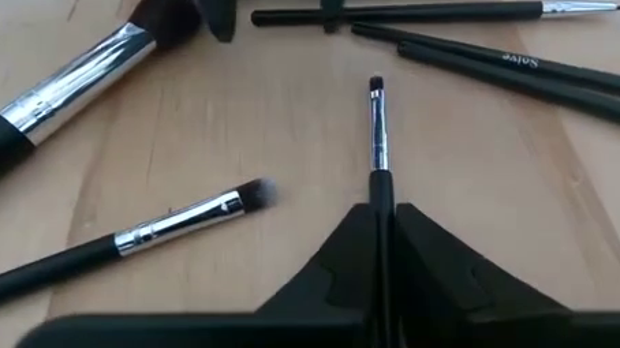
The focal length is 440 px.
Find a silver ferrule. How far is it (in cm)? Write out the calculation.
Position in the image: (63, 93)
Edge pixels: (18, 128), (146, 31)
Apparent span = √((146 − 18)² + (128 − 31)²) = 161 px
Physical span ≈ 3.6 cm
Depth = focal length × physical span ÷ apparent span = 440 × 3.6 ÷ 161 = 9.8 cm
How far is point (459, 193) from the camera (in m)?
0.094
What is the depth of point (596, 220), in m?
0.092
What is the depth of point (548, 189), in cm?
9.5
